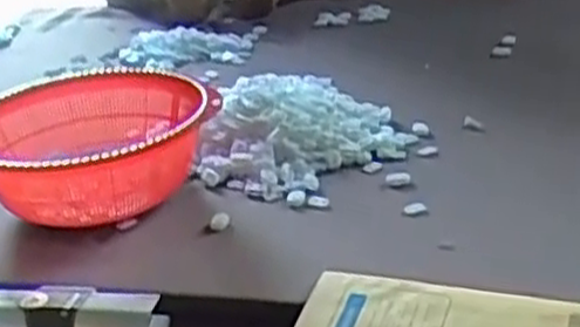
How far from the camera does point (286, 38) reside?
144.1 centimetres

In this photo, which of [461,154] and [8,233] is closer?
[8,233]

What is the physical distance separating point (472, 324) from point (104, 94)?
49.1 centimetres

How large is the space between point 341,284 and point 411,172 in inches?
8.48

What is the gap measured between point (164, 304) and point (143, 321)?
3.8cm

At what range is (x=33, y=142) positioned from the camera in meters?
0.926

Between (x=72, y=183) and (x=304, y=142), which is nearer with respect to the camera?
(x=72, y=183)

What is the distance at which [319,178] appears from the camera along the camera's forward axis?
2.860ft

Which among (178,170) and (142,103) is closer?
(178,170)

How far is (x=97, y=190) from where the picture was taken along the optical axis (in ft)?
2.643

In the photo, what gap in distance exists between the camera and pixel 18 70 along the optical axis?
4.427 ft

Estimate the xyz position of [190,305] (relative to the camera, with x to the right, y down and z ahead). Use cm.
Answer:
(-7.8, 11.1, 69.8)

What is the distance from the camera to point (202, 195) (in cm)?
86.7

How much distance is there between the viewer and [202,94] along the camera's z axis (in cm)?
90.4

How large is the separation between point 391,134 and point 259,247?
0.704 ft

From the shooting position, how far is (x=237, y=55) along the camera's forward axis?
1.317 m

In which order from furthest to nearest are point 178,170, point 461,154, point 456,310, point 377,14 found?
point 377,14, point 461,154, point 178,170, point 456,310

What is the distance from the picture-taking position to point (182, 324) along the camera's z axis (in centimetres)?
68.8

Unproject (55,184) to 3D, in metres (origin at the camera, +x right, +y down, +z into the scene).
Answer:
(-0.213, 0.019, 0.812)

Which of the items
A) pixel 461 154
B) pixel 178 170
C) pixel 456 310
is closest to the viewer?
pixel 456 310

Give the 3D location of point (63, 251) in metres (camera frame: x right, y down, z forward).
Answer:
(-0.207, 0.080, 0.818)

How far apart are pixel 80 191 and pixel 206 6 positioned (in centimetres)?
73.5

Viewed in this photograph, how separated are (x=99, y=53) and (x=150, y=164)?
0.686 m
